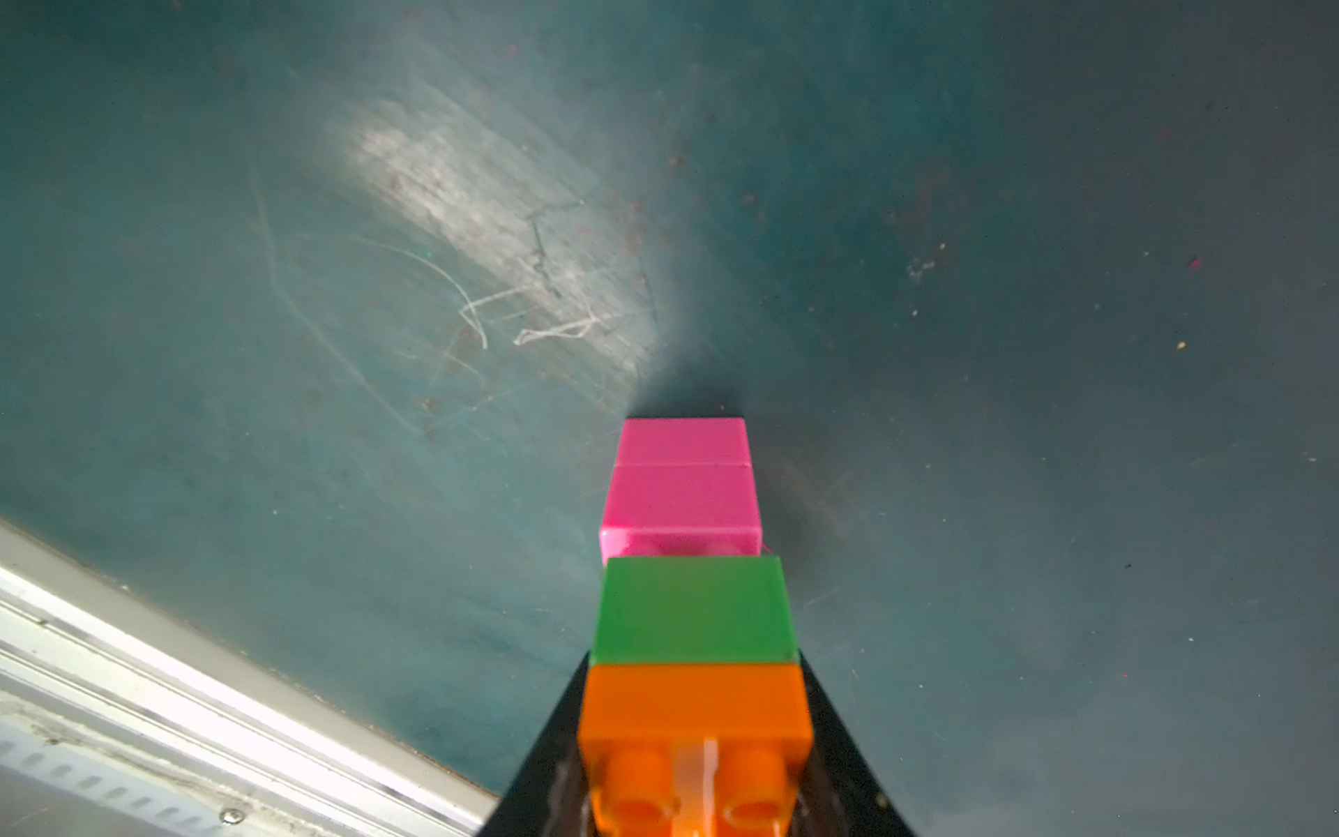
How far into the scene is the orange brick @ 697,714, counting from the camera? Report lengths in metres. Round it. Around 0.07 m.
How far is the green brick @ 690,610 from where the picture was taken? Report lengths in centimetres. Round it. It's 8 cm away.
